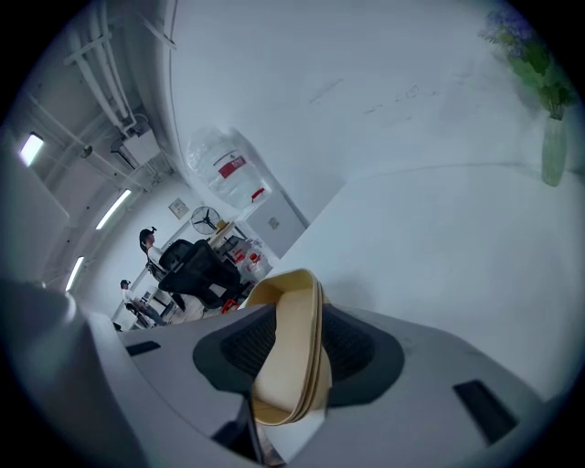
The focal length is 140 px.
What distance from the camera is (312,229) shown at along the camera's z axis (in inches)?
15.39

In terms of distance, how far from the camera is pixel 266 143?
0.610 m

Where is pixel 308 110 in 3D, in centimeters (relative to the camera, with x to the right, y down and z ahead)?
(4.5, -42.6, 37.2)

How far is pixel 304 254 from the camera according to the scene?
32.4cm

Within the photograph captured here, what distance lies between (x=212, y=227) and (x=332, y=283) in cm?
425.8

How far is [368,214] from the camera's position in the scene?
295 mm

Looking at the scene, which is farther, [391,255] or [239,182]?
[239,182]

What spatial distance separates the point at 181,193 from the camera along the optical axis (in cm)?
378.5

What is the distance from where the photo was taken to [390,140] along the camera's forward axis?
0.298 meters

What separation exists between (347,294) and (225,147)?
0.895m

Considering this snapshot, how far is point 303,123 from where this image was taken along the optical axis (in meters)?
0.426

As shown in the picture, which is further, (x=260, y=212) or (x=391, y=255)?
(x=260, y=212)

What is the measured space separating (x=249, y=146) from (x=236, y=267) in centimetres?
117.8

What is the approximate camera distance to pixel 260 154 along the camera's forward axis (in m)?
0.705

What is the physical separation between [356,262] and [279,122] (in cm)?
59.9

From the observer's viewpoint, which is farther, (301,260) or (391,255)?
(301,260)

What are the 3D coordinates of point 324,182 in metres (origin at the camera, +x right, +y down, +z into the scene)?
(0.128, -0.238, 0.585)
